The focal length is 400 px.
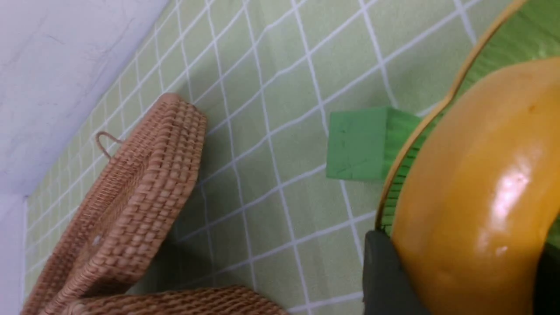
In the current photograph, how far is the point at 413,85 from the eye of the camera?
0.706ft

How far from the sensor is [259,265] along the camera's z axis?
0.953ft

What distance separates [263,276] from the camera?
0.938ft

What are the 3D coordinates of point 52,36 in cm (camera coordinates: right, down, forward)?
(-26.6, -14.5, 44.9)

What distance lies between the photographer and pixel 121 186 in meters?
0.388

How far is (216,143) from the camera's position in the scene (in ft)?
1.155

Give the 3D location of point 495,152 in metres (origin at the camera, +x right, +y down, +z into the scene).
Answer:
(0.044, -0.003, 0.085)

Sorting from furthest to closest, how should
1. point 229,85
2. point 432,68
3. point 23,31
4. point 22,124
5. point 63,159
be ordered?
point 63,159 > point 22,124 > point 23,31 > point 229,85 > point 432,68

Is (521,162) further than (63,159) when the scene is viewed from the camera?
No

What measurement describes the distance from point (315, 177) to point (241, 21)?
0.545 feet

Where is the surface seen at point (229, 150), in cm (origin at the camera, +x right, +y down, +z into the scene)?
(-5.0, -1.2, 33.6)

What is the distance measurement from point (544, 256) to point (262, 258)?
8.70 inches

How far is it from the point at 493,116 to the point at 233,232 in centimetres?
25.5

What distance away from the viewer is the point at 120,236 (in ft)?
0.835

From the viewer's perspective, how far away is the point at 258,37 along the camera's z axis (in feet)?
1.056

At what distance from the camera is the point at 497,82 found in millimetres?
94

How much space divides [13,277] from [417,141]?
0.962m

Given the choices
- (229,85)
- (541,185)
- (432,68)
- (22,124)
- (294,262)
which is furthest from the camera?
(22,124)

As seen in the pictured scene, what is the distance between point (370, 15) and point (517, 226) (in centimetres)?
19.1

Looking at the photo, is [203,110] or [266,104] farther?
[203,110]

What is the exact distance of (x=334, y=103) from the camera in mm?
255

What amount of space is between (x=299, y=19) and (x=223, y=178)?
14.2 cm

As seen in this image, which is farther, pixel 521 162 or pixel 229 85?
pixel 229 85
